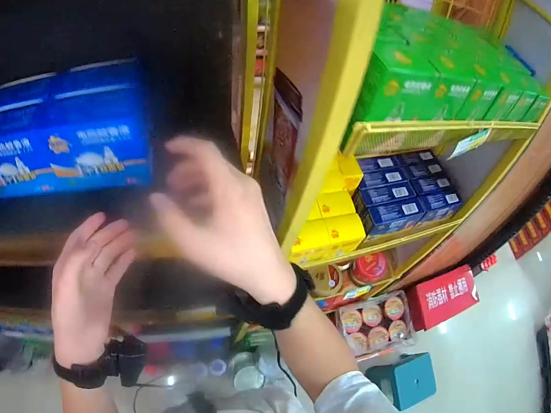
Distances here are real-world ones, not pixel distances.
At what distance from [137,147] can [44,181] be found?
153mm

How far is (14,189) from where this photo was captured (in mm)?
307

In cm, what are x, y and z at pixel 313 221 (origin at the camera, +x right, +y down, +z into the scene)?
(6.1, 2.5, 48.7)

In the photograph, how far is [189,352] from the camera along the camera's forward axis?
1.10 meters

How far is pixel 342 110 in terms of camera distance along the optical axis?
0.23m

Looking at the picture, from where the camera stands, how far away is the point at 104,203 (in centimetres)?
37.2

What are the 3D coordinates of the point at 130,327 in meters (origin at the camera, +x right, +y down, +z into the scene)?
(-0.443, 0.410, 0.852)

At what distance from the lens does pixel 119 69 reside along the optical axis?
0.34m

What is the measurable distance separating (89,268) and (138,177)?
139mm

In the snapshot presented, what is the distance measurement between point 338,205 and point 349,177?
0.07 m

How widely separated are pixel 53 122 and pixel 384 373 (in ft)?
5.18

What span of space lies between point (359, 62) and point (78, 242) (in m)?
0.31

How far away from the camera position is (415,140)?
12.05 inches

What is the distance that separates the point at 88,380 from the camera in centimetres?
23.9

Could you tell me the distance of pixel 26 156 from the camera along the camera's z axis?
0.28 metres

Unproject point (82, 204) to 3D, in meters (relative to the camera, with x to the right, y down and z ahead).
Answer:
(-0.265, 0.002, 0.360)

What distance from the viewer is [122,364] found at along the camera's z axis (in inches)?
10.69
